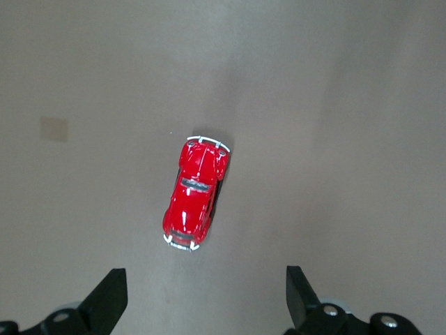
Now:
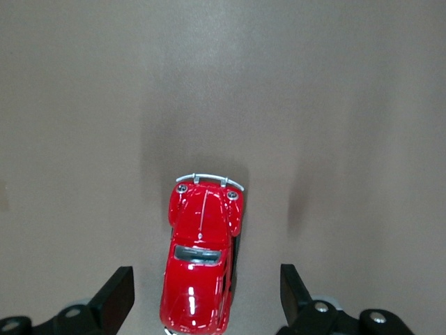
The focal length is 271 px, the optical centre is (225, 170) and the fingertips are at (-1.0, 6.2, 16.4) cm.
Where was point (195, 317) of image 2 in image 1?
[186, 225]
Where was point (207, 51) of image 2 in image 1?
[220, 57]
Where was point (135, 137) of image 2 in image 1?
[163, 105]
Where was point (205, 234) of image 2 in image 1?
[201, 174]
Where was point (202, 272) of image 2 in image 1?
[195, 196]
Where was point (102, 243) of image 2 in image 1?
[129, 174]
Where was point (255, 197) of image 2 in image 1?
[236, 158]
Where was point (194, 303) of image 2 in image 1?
[187, 216]
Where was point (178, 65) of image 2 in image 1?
[200, 63]
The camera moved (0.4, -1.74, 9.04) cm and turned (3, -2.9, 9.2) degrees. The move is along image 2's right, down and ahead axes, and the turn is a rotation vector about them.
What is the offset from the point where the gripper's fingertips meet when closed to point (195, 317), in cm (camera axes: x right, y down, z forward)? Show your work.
Match in image 1: (186, 225)
Lens distortion: small
Corrected for the turn = (186, 225) rotated by (-3, 2.9, -9.2) degrees = (210, 244)
Shift in y = 244 - 317 = -73 px
Pixels from centre = 244 - 170 = 74 px
Depth = (focal length · move down - pixels from centre · move ahead) / shift = (271 · (-1.74) - 74 · 9.04) / (-73) = (-471.54 - 668.96) / (-73) = -1140.5 / (-73) = 15.6 cm
Right of the camera = (x - centre x) · depth / focal length = (195 - 225) · 15.6 / 271 = -1.7 cm
Down from the camera = (y - centre y) · depth / focal length = (317 - 170) · 15.6 / 271 = 8.5 cm
From the fingertips = (right, down, depth) - fingertips = (-1.7, 8.5, 15.6) - (-1.0, 6.2, 16.4) = (-0.7, 2.3, -0.8) cm
If I closed now, would that point be between the fingertips? no
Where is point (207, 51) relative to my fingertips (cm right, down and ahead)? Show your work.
Match in image 1: (220, 57)
Lens distortion: small
Corrected for the turn = (220, 57) rotated by (-3, 2.9, -9.2) degrees = (217, 74)
Shift in y = 74 - 51 = 23 px
Pixels from centre = 74 - 170 = -96 px
Depth = (focal length · move down - pixels from centre · move ahead) / shift = (271 · (-1.74) - (-96) · 9.04) / 23 = (-471.54 - (-867.84)) / 23 = 396.3 / 23 = 17.2 cm
Right of the camera = (x - centre x) · depth / focal length = (207 - 225) · 17.2 / 271 = -1.1 cm
Down from the camera = (y - centre y) · depth / focal length = (51 - 170) · 17.2 / 271 = -7.6 cm
From the fingertips = (right, down, depth) - fingertips = (-1.1, -7.6, 17.2) - (-1.0, 6.2, 16.4) = (-0.1, -13.8, 0.8) cm
If I closed now, would that point be between the fingertips? no
